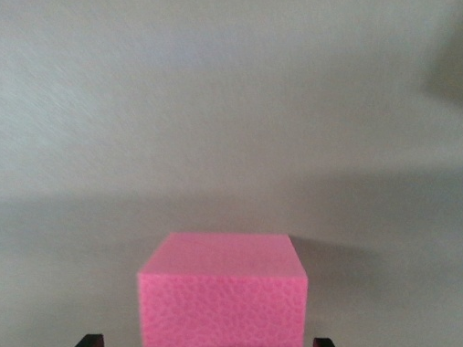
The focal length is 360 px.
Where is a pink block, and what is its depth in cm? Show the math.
Position in the image: (223, 297)
Edges: (141, 325), (303, 329)
Size in pixels = √((303 - 141)² + (329 - 325)²) = 162 px
Actual size ≈ 5.8 cm
Depth = focal length × actual size / size in pixels = 360 × 5.8 / 162 = 12.9 cm
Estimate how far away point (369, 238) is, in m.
0.178
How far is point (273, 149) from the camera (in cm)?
17.0
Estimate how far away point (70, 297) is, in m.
0.188
